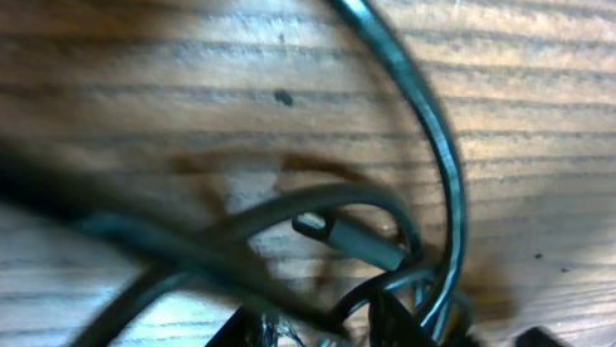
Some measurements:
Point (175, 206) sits 74 mm from the camera.
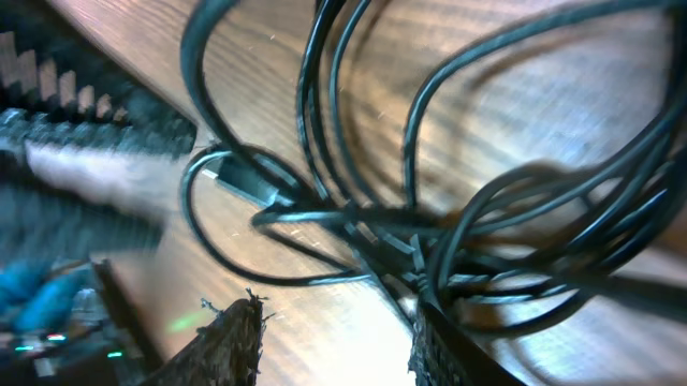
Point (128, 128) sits 105 mm from the camera.
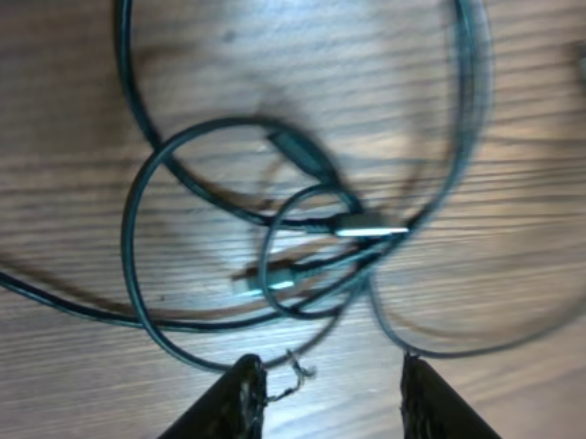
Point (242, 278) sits 210 mm from the camera.
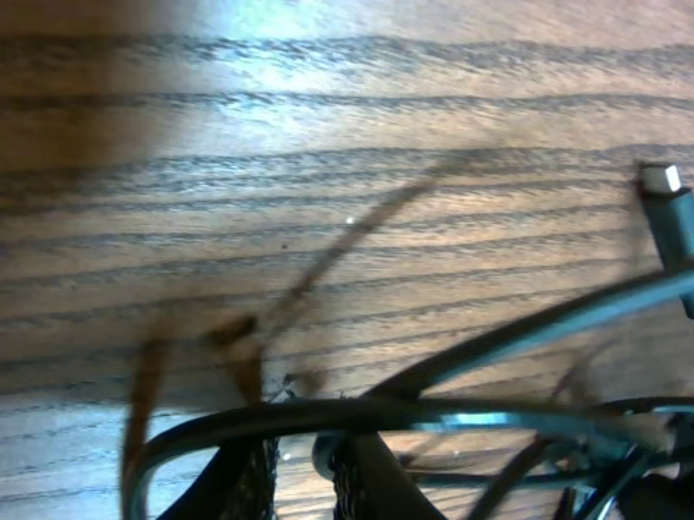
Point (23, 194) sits 62 mm from the camera.
